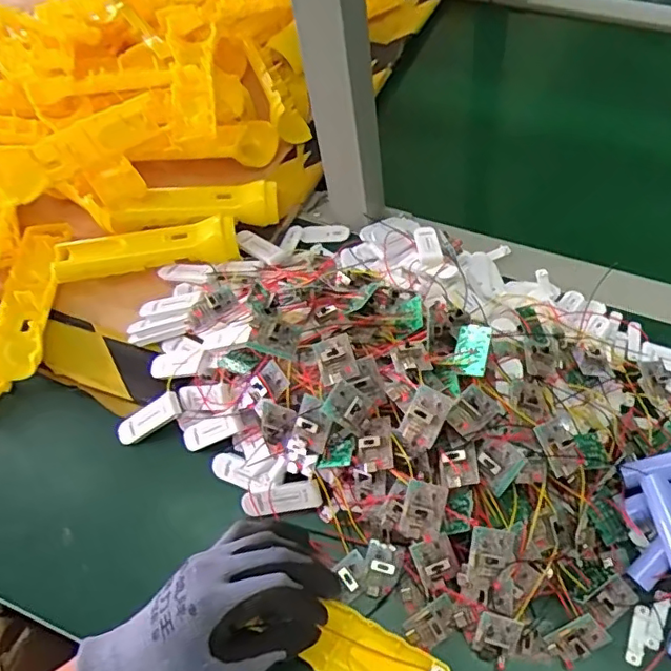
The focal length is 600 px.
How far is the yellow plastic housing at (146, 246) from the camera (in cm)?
55.9
